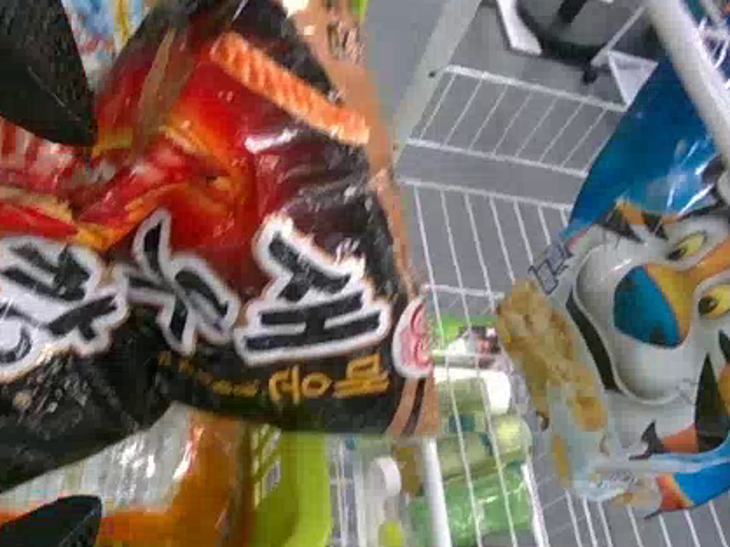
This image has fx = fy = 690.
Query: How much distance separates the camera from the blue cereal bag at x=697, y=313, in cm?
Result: 38.8 cm from the camera.
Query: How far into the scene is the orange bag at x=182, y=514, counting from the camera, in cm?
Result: Roughly 24.7 cm.
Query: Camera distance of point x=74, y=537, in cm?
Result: Close to 13.2 cm.
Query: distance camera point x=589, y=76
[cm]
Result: 213.3 cm from the camera.
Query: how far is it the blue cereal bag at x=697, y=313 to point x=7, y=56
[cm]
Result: ~37.1 cm
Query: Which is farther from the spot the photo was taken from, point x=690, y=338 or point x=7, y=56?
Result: Point x=690, y=338 is the farther one.
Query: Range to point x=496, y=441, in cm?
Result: About 72.3 cm from the camera.
